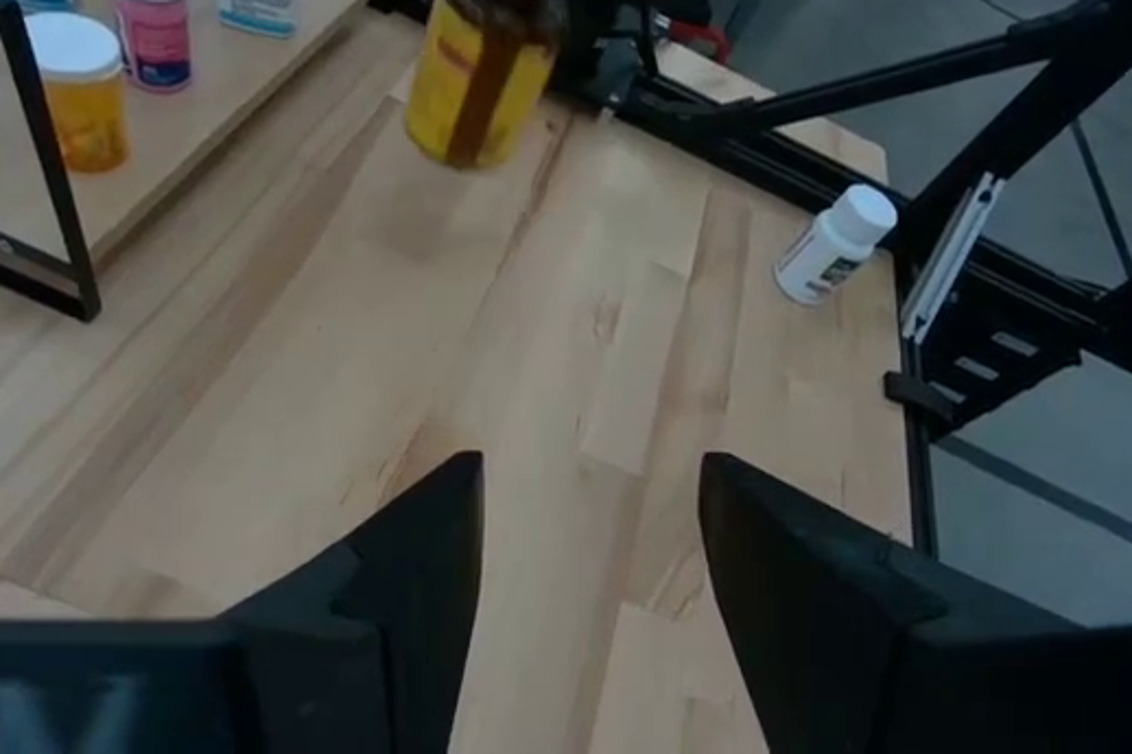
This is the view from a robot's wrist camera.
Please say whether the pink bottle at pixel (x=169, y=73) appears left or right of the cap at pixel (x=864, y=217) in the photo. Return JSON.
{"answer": "left"}

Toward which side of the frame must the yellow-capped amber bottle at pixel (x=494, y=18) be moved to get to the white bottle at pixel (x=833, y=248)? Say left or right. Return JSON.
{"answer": "right"}

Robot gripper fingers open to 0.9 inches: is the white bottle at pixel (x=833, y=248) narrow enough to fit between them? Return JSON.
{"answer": false}

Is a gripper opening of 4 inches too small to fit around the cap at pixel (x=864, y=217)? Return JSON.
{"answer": false}

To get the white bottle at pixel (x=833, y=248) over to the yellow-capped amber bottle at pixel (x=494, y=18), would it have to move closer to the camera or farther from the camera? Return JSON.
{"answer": "closer"}

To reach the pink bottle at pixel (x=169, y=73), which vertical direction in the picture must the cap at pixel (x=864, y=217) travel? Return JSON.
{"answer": "up"}

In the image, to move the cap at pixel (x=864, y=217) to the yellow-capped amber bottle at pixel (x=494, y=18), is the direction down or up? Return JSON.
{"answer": "up"}

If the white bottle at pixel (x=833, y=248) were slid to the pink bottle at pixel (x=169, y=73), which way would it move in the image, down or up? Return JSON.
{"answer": "up"}

